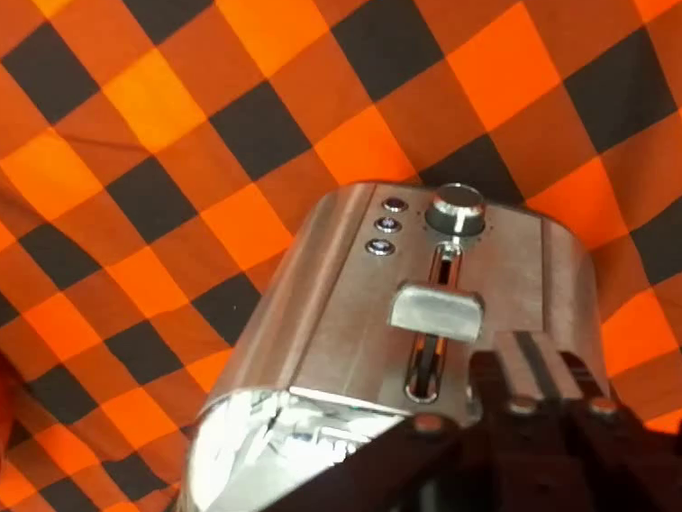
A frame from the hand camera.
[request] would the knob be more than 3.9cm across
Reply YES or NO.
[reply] NO
